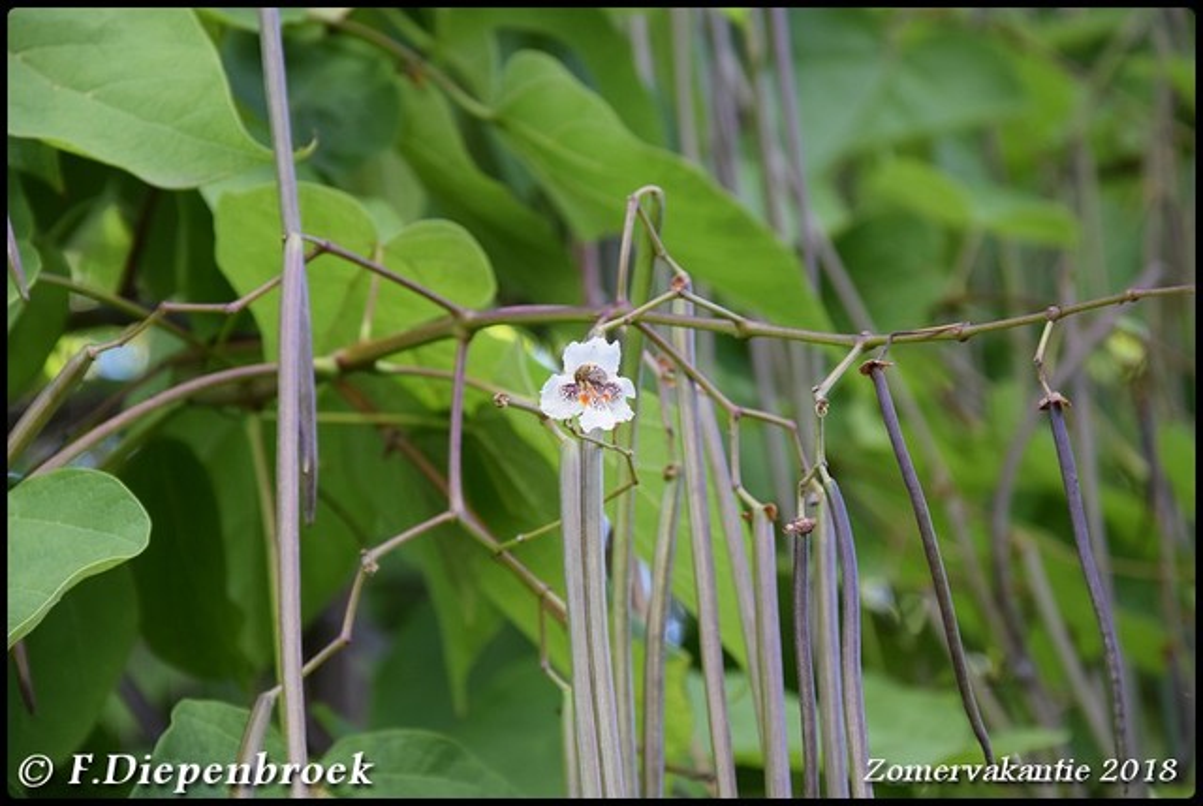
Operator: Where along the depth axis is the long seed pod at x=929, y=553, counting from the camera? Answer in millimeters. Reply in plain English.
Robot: The camera is separated from the long seed pod at x=929, y=553 by 765 mm.
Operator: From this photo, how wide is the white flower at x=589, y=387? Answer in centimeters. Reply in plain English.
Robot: The span of the white flower at x=589, y=387 from edge to edge is 3.2 cm.
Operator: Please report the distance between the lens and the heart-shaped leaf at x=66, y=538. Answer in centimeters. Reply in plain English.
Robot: The distance between the lens and the heart-shaped leaf at x=66, y=538 is 88.9 cm.
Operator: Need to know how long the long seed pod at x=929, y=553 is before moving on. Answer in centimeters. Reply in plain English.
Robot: Tip to tip, the long seed pod at x=929, y=553 measures about 14.2 cm.
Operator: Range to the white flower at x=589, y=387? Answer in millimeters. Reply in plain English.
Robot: From the viewpoint of this photo, the white flower at x=589, y=387 is 803 mm away.
